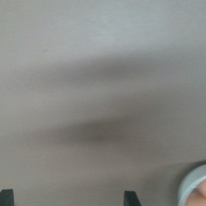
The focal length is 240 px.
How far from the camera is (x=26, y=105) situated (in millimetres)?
329

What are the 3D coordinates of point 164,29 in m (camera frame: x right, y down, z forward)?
(0.075, -0.089, 0.298)

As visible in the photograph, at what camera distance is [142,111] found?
32.2 centimetres

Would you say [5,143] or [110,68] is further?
[5,143]

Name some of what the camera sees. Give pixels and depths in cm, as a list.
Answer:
- bowl [193, 180]: 30.4 cm

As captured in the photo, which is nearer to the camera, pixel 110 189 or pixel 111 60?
pixel 111 60

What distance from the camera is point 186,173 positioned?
33.8cm

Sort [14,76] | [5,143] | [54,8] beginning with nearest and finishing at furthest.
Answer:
1. [54,8]
2. [14,76]
3. [5,143]

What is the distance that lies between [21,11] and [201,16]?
0.732 feet

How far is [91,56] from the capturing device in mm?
309

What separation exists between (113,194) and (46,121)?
0.15 m

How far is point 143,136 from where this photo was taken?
0.33 meters

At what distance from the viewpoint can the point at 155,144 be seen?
33.1cm

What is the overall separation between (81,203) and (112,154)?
9.7 centimetres

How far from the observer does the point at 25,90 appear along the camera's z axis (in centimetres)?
32.4

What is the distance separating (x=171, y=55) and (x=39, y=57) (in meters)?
0.17

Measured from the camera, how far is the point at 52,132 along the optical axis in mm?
336

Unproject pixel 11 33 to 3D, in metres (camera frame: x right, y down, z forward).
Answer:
(-0.123, -0.093, 0.308)
